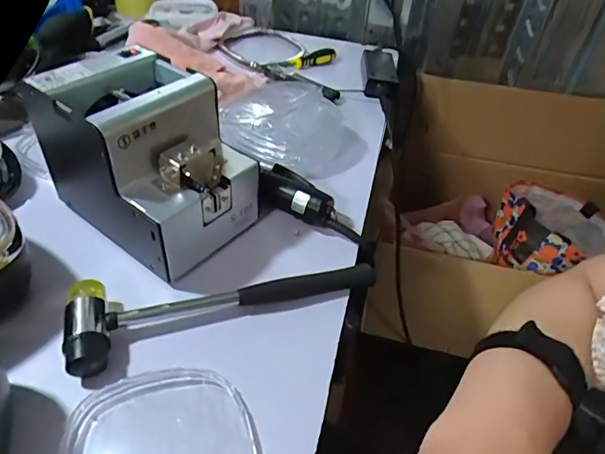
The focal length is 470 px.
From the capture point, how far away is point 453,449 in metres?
0.231

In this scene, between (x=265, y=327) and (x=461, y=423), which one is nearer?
(x=461, y=423)

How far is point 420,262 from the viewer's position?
0.797 metres

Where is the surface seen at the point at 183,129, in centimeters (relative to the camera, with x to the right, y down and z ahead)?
(-11.1, -9.1, 43.7)

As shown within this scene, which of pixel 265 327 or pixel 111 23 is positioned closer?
pixel 265 327

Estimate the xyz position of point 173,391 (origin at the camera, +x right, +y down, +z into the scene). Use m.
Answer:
(-0.099, 0.126, 0.359)

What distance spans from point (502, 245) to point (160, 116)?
28.49 inches

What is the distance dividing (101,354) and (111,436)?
0.207 feet

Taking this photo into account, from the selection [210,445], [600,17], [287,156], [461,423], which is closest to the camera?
[461,423]

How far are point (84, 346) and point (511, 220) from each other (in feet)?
2.517

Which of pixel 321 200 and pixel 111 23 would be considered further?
pixel 111 23

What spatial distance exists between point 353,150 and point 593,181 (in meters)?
0.609

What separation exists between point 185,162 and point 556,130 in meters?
0.823

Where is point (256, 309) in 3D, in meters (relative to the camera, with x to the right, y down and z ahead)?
(-0.041, 0.073, 0.415)

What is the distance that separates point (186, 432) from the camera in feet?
1.118

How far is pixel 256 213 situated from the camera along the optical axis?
0.493 meters

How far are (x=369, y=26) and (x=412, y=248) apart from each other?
43.2cm

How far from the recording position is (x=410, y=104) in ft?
3.155

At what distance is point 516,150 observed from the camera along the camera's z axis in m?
1.055

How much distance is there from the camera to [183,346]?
0.385 metres

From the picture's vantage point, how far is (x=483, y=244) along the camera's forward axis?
93.1cm

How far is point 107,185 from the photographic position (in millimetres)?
408

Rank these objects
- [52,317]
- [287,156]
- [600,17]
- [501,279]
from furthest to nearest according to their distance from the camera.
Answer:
[600,17]
[501,279]
[287,156]
[52,317]
